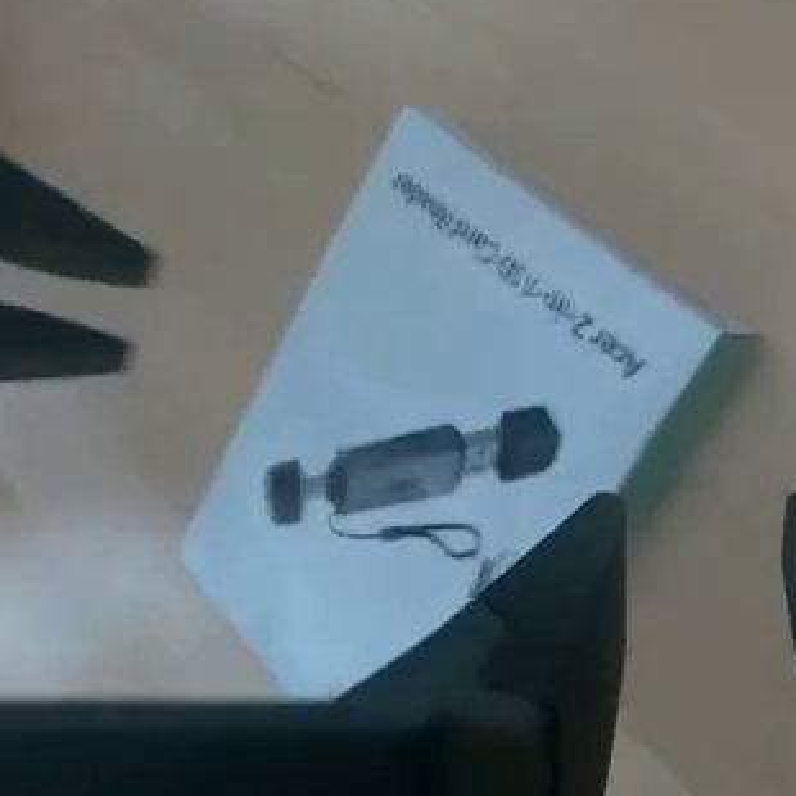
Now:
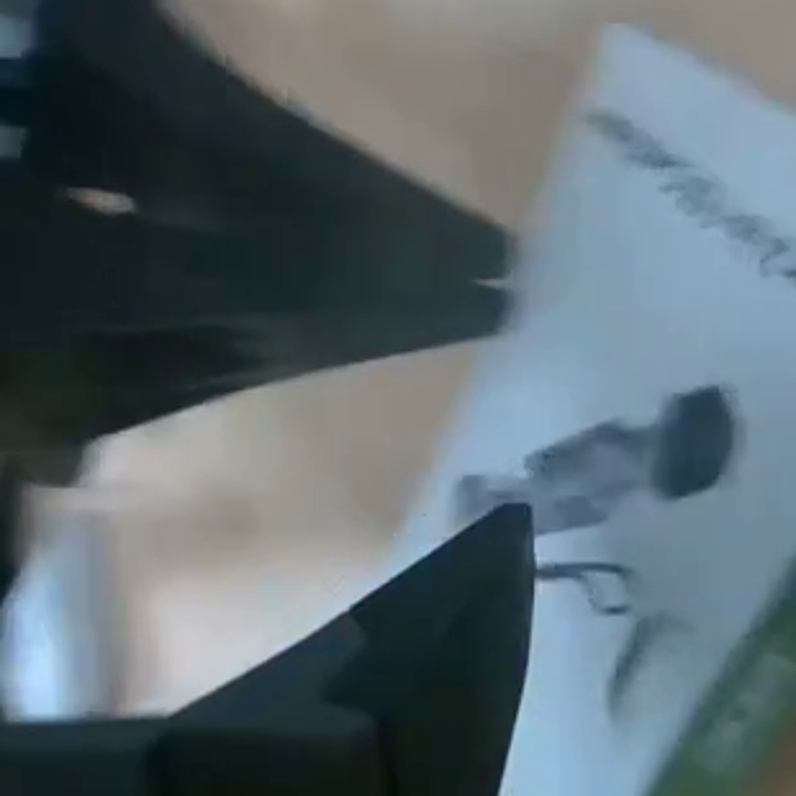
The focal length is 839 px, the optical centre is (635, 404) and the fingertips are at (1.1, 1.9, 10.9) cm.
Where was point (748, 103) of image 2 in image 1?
[543, 213]
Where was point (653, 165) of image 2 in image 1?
[469, 240]
